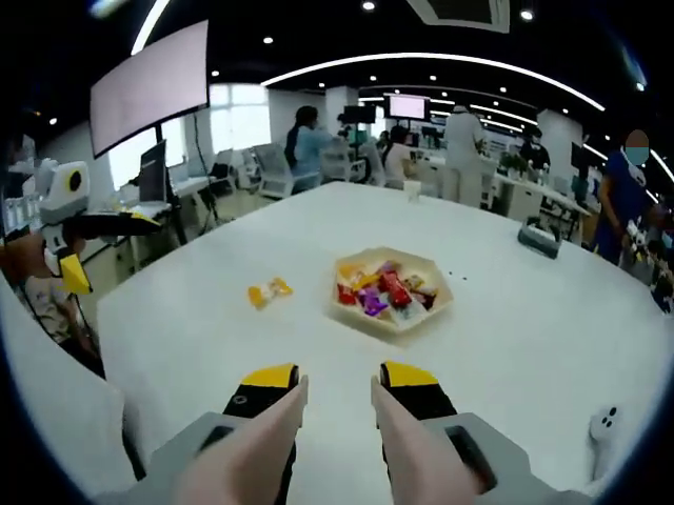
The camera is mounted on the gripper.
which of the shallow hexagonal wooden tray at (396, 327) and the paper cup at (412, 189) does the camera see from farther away the paper cup
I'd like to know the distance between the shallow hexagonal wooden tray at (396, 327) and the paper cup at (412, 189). ~66.3 cm
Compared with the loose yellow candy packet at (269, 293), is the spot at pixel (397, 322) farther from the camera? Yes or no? no
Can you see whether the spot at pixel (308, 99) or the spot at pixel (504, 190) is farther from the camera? the spot at pixel (308, 99)
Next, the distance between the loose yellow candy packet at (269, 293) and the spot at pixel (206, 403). ~21.4 cm
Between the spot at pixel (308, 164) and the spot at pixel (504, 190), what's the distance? ~233.8 cm
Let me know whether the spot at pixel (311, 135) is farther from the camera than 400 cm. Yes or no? no
